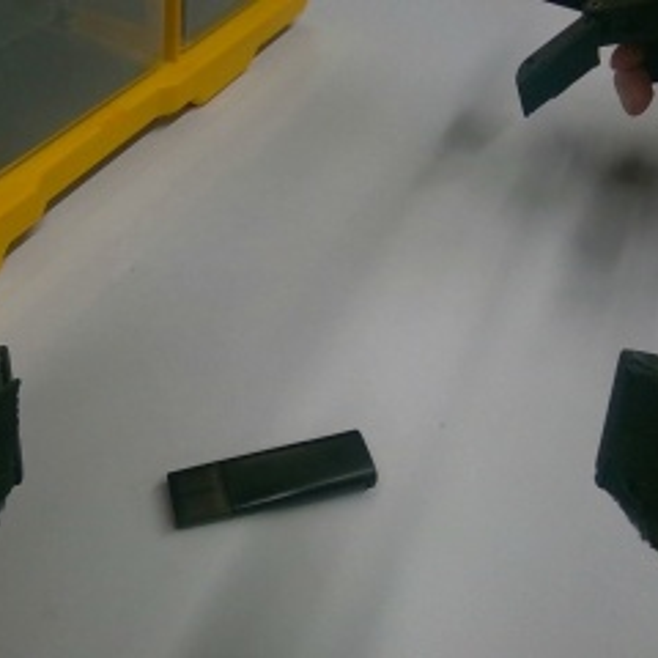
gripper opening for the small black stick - 17 millimetres
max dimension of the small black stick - 61 millimetres
